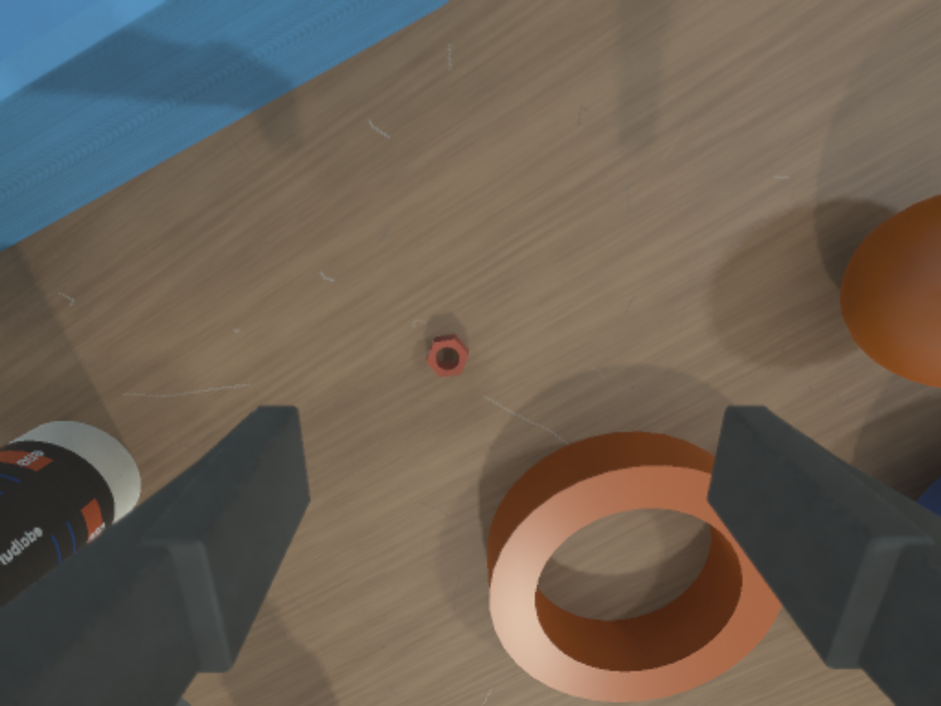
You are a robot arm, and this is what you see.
[INFO] claw tip to the roll of tape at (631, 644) distance: 5.8 inches.
[INFO] the point at (392, 677) height off gripper centerline, wrist view: 6.2 inches down.
[INFO] the nut ahead of fingertips along the gripper's axis: 2.5 inches.
